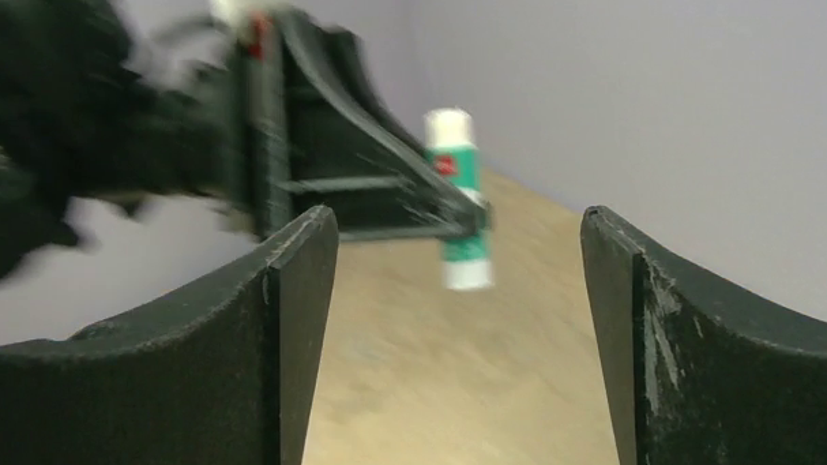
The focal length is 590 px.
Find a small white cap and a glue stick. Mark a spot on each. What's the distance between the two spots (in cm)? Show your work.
Small white cap: at (469, 276), depth ≈ 24.6 cm
Glue stick: at (453, 150), depth ≈ 24.6 cm
Gap across the image ≈ 5.3 cm
Depth gap = 24.6 − 24.6 = 0.0 cm
Total distance = √(gap across the image² + depth gap²) = √(5.3² + 0.0²) = 5.3 cm
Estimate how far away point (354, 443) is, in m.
0.57
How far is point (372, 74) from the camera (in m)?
0.90
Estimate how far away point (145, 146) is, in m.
0.27
